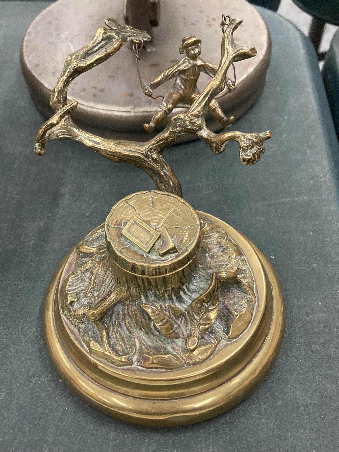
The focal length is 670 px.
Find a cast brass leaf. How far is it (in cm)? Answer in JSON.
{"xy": [189, 318], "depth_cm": 36.8}
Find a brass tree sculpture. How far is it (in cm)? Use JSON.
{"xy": [175, 124], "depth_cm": 35.6}
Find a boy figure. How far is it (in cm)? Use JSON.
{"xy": [186, 84], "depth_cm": 37.6}
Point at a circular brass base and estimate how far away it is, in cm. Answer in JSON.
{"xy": [177, 384], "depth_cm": 36.0}
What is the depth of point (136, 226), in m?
0.348
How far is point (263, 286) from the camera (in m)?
0.396
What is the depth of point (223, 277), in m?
0.378
